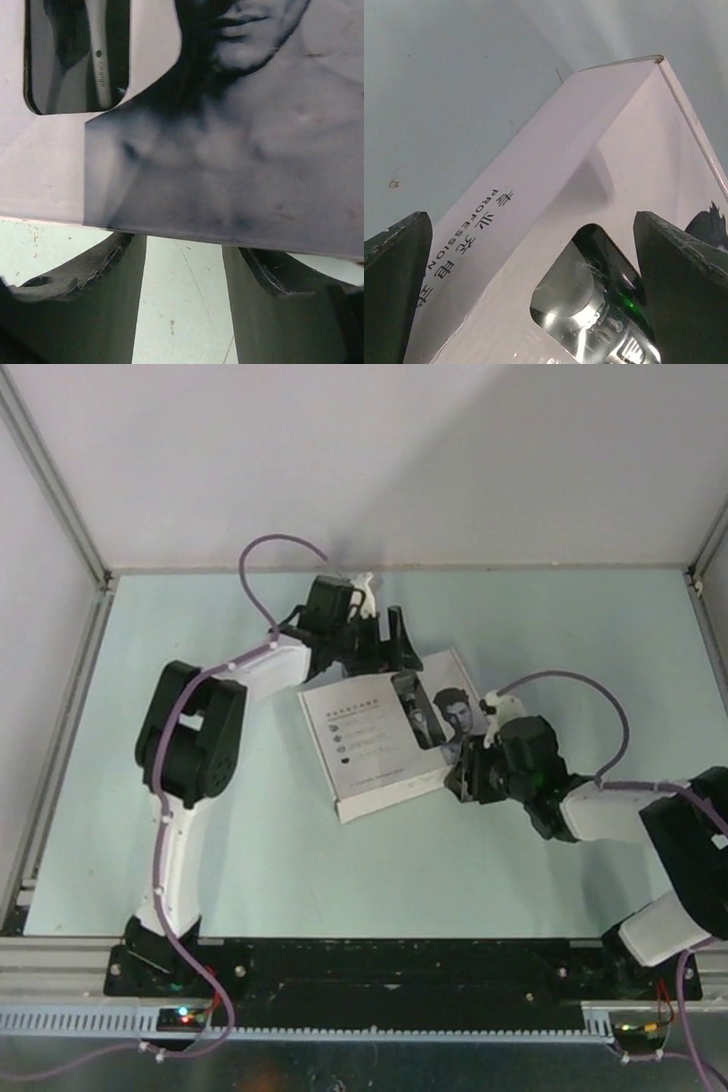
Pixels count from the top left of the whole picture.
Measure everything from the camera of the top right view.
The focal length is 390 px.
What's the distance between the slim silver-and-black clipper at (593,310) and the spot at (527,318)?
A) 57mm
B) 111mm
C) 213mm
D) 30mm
D)
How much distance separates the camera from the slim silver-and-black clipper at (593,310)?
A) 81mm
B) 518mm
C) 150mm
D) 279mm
C)
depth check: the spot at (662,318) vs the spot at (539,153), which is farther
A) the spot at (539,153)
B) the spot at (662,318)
A)
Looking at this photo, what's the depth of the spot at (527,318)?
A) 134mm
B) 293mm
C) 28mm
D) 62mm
A)
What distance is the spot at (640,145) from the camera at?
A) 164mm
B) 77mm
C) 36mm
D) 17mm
A)
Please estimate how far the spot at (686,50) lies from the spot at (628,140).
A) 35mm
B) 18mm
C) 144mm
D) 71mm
C)
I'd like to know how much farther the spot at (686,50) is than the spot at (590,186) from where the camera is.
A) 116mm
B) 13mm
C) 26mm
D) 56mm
A)
